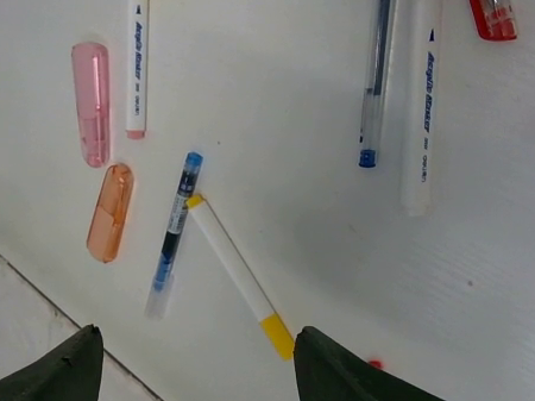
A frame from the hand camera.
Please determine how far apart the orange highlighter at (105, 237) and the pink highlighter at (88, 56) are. 13.0 centimeters
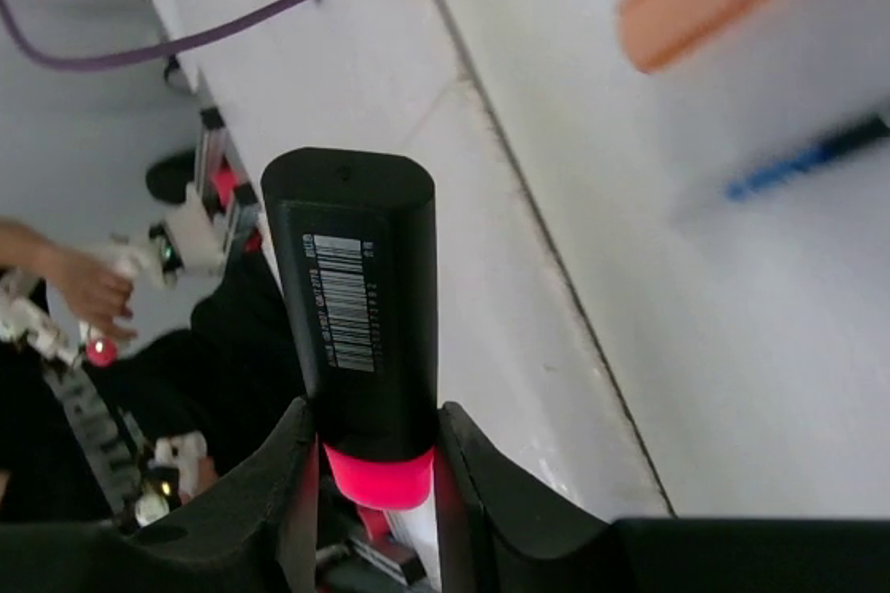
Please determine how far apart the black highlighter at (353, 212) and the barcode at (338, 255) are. 0.9 centimeters
